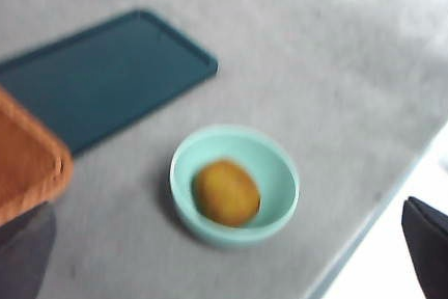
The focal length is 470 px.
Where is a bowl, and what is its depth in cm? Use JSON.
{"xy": [251, 150], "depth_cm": 48.1}
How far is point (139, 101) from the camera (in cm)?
54.8
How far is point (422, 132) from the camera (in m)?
0.618
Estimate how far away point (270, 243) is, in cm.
45.6
